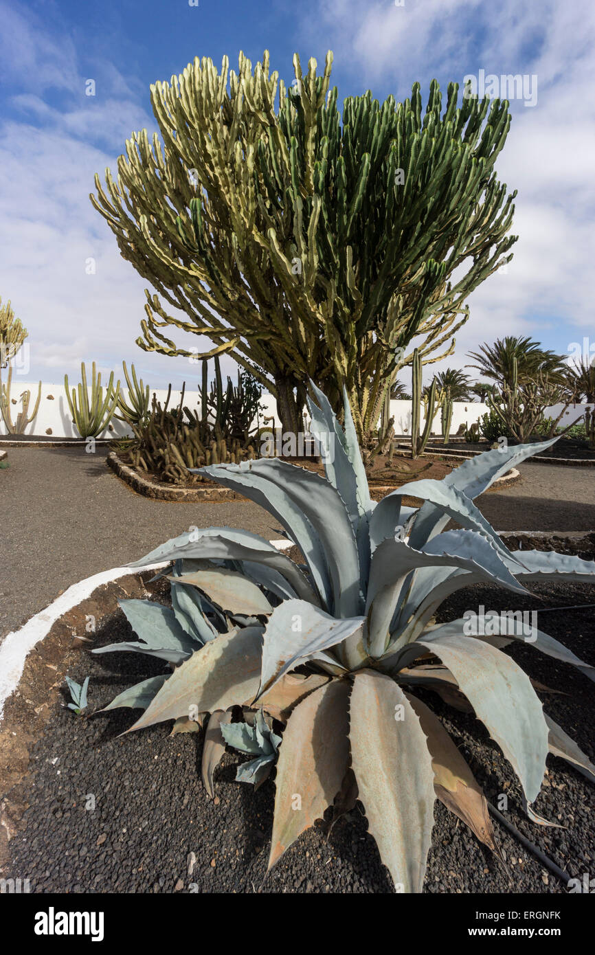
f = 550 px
Measured in 3D, the distance from the black irrigation hose at (530, 846) to the agave leaf at (393, 776) is 0.51 m.
